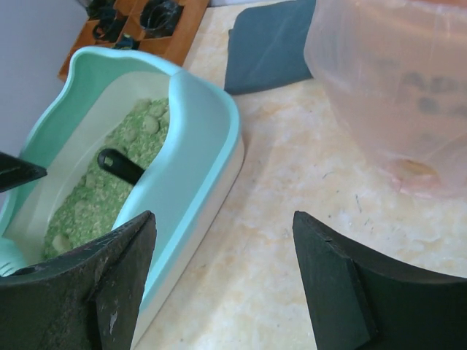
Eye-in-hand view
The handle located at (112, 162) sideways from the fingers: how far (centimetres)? 11.1 centimetres left
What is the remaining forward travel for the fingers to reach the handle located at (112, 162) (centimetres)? ~10.6 centimetres
